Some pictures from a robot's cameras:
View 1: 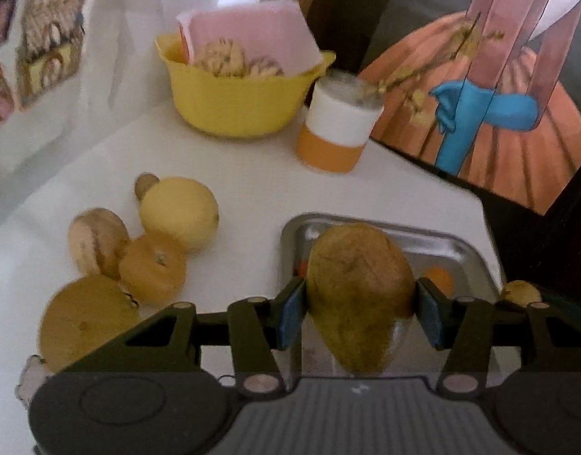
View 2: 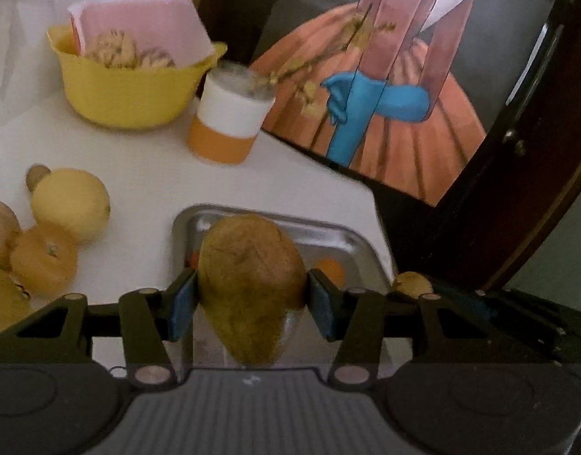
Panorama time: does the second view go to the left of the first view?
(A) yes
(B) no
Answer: (B)
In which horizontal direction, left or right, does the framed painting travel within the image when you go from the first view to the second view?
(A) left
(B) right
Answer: (A)
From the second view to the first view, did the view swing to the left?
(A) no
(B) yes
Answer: (B)
